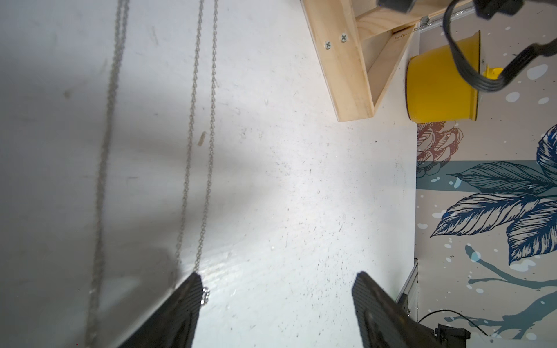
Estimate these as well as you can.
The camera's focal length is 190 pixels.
Query: Which has more distance from the camera: the spot at (394, 61) or the spot at (310, 271)?
Result: spot at (394, 61)
Query: Estimate how far from the lens the spot at (199, 231) is. Answer in m. Digits only.
Result: 0.108
Query: Need to know how much deeper the spot at (487, 182) is than the spot at (154, 105). Answer in m. Digits only.
Result: 0.437
Query: how far apart the spot at (310, 271) and the spot at (394, 61)
Answer in m. Digits only.
Result: 0.277
Query: Estimate depth: the spot at (341, 129). Answer in m. Digits only.
Result: 0.230
Query: I need the actual distance from the spot at (487, 182) to the spot at (154, 105), not the on-screen one. Answer in m. Digits only.
Result: 0.768
